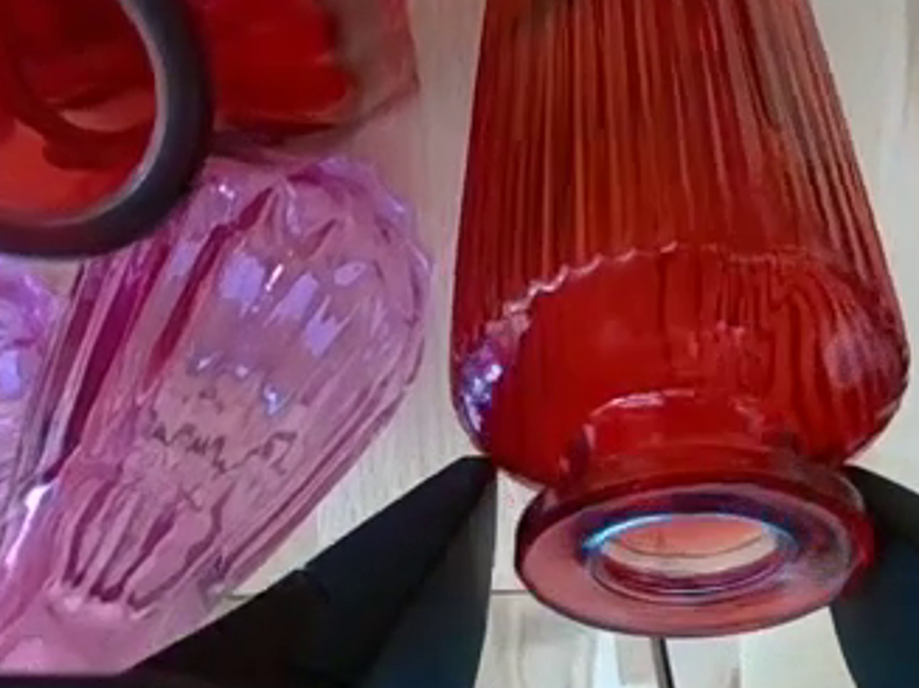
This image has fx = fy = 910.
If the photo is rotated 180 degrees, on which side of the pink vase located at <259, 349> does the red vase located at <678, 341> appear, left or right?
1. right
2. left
2.
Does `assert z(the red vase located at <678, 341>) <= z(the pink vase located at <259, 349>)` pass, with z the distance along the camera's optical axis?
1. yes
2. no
1.
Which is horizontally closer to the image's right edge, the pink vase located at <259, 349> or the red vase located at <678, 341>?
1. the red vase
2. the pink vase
1.
